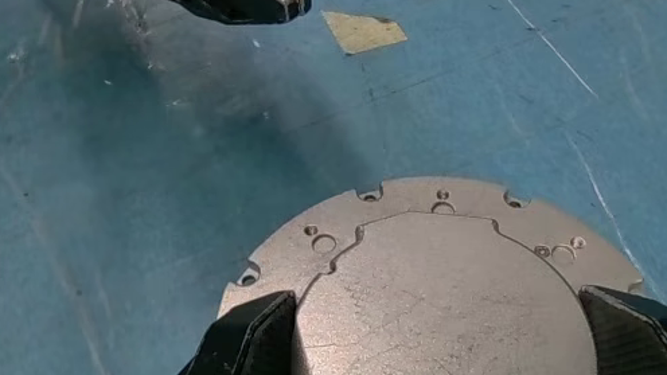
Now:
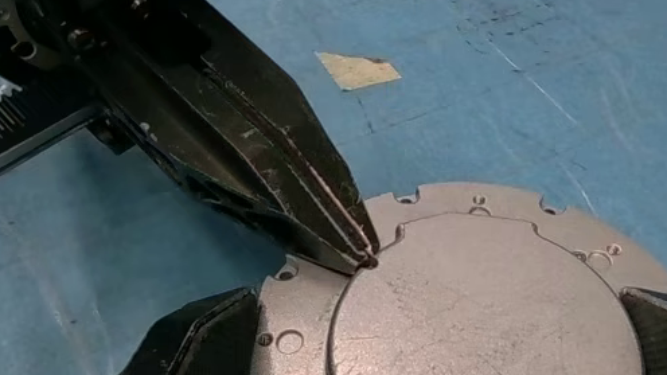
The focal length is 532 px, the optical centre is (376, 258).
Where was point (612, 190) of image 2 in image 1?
[618, 163]
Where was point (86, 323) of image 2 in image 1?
[90, 294]
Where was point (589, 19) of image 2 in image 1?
out of view
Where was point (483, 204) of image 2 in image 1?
[447, 200]
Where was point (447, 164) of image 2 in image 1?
[445, 134]
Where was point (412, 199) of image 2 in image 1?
[375, 195]
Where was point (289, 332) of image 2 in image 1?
hidden
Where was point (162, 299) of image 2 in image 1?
[158, 272]
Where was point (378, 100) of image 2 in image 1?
[381, 64]
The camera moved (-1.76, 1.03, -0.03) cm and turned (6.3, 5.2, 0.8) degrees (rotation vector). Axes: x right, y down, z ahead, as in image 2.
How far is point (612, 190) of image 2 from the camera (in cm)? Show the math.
Same point in image 1: (618, 163)
Lens distortion: small
Corrected for the turn = (618, 163) rotated by (-6.3, -5.2, -0.8) degrees = (558, 222)
Parallax in x = 558 - 612 = -54 px
Pixels from centre = 558 - 376 = 182 px
Depth = (focal length * move right - pixels from centre * move ahead) / parallax = (532 * (-1.76) - 182 * (-0.03)) / (-54) = (-936.32 - (-5.46)) / (-54) = -930.86 / (-54) = 17.2 cm
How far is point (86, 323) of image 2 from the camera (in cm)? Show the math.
Same point in image 1: (90, 294)
Lens distortion: small
Corrected for the turn = (90, 294) rotated by (-6.3, -5.2, -0.8) degrees = (21, 362)
Parallax in x = 21 - 86 = -65 px
Pixels from centre = 21 - 376 = -355 px
Depth = (focal length * move right - pixels from centre * move ahead) / parallax = (532 * (-1.76) - (-355) * (-0.03)) / (-65) = (-936.32 - 10.65) / (-65) = -946.97 / (-65) = 14.6 cm
